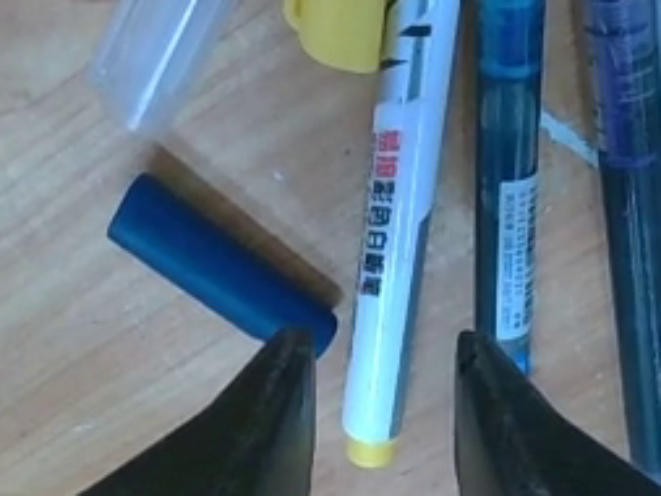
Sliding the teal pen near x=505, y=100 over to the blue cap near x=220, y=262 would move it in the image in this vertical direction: down.
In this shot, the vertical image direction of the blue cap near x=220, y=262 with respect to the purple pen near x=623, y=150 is down.
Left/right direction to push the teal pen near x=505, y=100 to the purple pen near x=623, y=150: right.
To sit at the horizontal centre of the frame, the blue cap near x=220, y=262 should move right.
